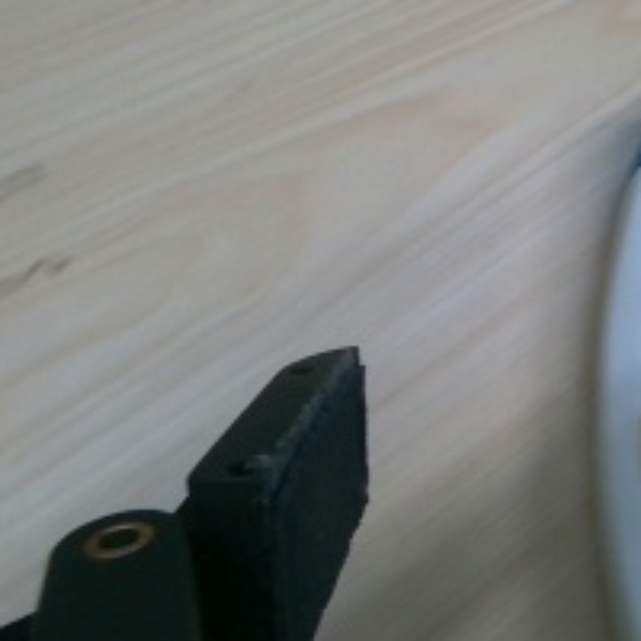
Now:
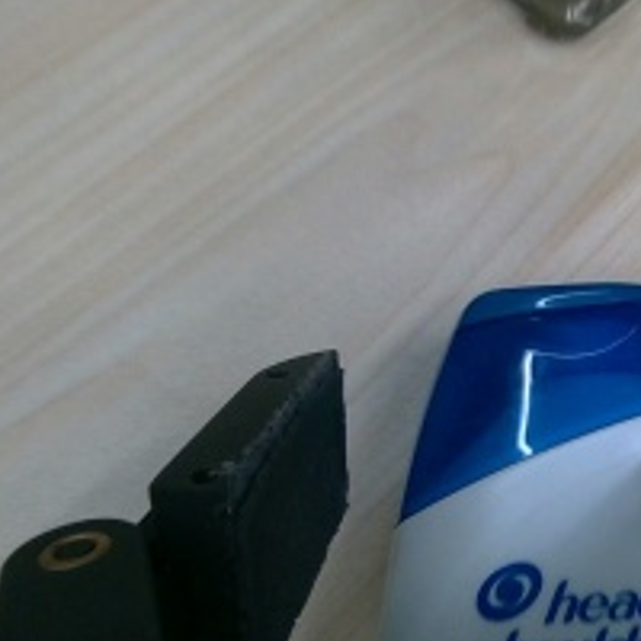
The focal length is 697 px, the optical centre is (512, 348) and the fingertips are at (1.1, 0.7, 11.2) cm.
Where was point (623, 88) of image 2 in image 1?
out of view
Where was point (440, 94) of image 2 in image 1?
out of view
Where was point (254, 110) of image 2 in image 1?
out of view
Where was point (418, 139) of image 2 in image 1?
[623, 6]
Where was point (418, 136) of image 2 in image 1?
[623, 4]
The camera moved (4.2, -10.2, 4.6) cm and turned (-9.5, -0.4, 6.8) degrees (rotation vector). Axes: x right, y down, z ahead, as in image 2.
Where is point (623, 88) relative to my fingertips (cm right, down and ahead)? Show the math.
In image 1: out of view, so can't triangulate
Depth ≈ 16.2 cm
Right of the camera = (x − centre x) × depth ÷ focal length = (623 − 512) × 16.2 ÷ 697 = 2.6 cm
Down from the camera = (y − centre y) × depth ÷ focal length = (88 − 348) × 16.2 ÷ 697 = -6.0 cm
Offset = (right, down, depth) − fingertips = (2.6, -6.0, 16.2) − (1.1, 0.7, 11.2) = (1.5, -6.7, 5.0) cm
Between the fingers? no
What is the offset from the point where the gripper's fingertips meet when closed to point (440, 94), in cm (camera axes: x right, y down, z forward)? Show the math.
In image 1: out of view, so can't triangulate
Depth ≈ 15.7 cm
Right of the camera = (x − centre x) × depth ÷ focal length = (440 − 512) × 15.7 ÷ 697 = -1.6 cm
Down from the camera = (y − centre y) × depth ÷ focal length = (94 − 348) × 15.7 ÷ 697 = -5.7 cm
Offset = (right, down, depth) − fingertips = (-1.6, -5.7, 15.7) − (1.1, 0.7, 11.2) = (-2.7, -6.4, 4.5) cm
Between the fingers? no
